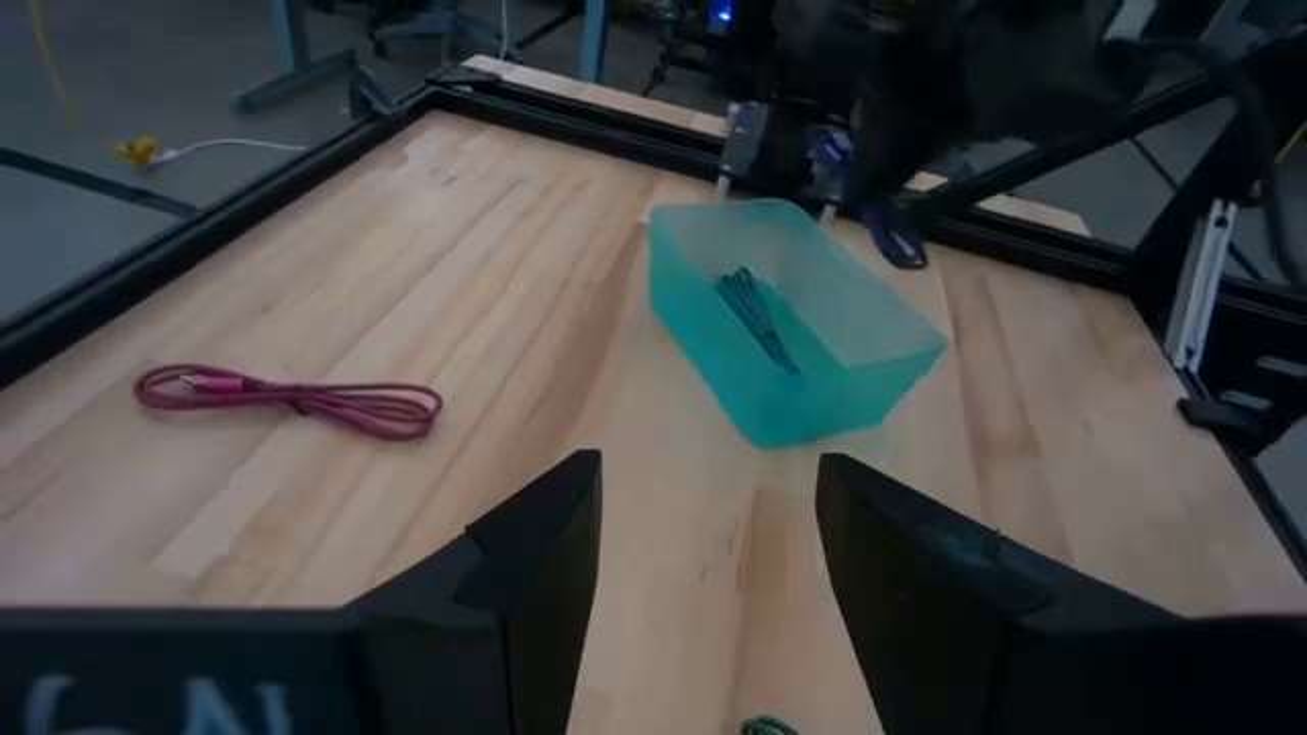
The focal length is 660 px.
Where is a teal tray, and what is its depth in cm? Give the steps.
Position in the image: (864, 346)
Endpoints: (657, 208), (880, 419)
Apparent size = sqrt((880 - 657)**2 + (419 - 208)**2) = 307 px
True size ~ 20.7 cm
Distance from the camera = focal length * true size / apparent size = 660 * 20.7 / 307 = 44.5 cm
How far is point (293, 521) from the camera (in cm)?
30.9
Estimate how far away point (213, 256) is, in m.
0.444
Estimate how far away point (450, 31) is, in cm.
321.8
